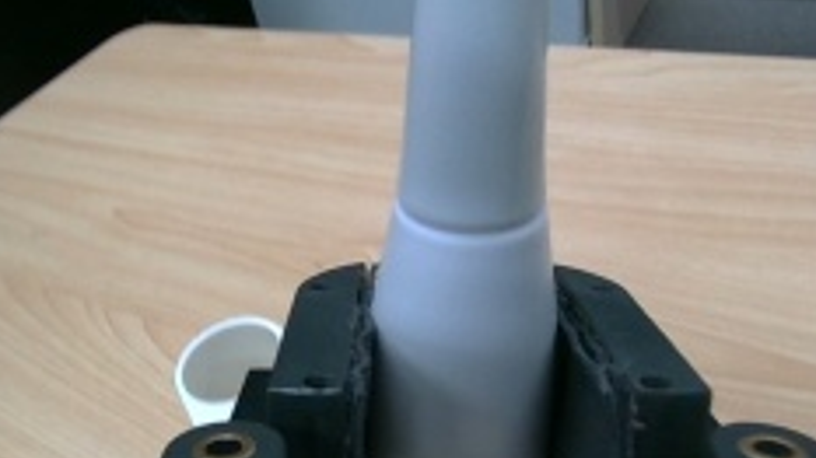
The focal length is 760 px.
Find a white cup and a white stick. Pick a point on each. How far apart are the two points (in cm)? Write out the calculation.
White cup: pixel (236, 347), depth: about 15.1 cm
White stick: pixel (460, 305), depth: about 8.3 cm
Gap in the image plane: about 4.0 cm
Depth gap = 15.1 - 8.3 = 6.8 cm
Distance = sqrt(gap in the image plane^2 + depth gap^2) = sqrt(4.0^2 + 6.8^2) = 7.9 cm
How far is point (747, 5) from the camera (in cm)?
145.2
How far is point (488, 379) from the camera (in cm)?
8.6
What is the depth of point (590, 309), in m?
0.091
